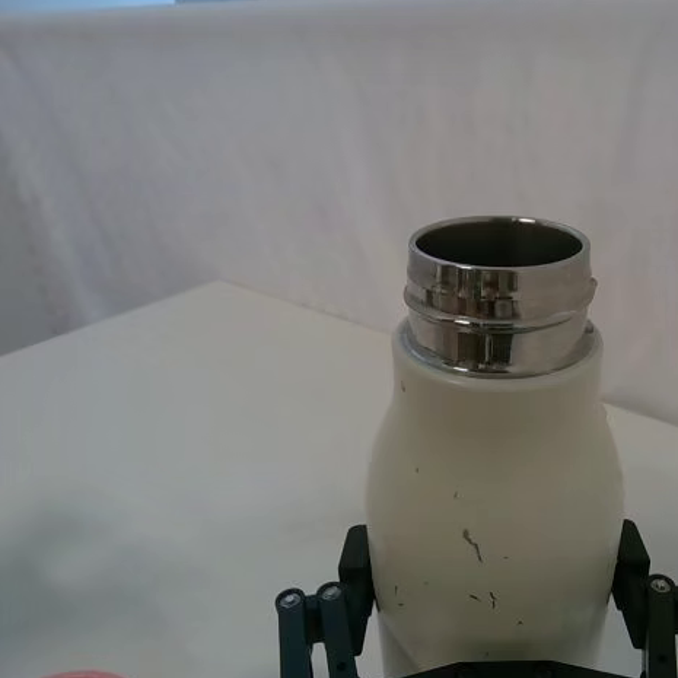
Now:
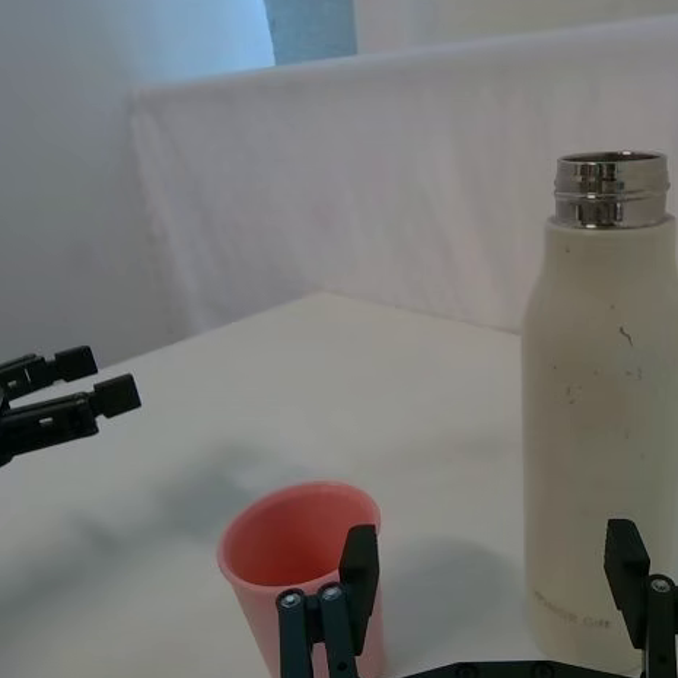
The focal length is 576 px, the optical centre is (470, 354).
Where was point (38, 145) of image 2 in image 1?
out of view
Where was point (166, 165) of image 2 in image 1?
[28, 118]
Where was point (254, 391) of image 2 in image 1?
[106, 422]
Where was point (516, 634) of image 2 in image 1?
out of view
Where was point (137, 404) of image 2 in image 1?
out of view
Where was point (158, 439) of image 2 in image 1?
out of view
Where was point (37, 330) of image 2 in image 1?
out of view
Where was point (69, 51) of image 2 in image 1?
out of view
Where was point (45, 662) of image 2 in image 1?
out of view
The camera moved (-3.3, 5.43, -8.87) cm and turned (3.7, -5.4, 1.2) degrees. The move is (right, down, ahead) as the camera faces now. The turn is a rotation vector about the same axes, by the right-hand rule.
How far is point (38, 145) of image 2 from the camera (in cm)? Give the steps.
In image 1: out of view, so can't triangulate
Depth ≈ 87.6 cm
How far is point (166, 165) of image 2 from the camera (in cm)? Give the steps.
In image 1: (28, 118)
Lens distortion: small
Corrected for the turn = (28, 118) rotated by (-3.7, 5.4, -1.2) degrees = (113, 182)
Disparity in x = 113 − 166 = -53 px
Pixels from centre = 113 − 470 = -357 px
Depth = (focal length × move right − pixels from centre × move ahead) / disparity = (576 × (-3.3) − (-357) × (-8.87)) / (-53) = (-1900.8 − 3166.59) / (-53) = -5067.39 / (-53) = 95.6 cm
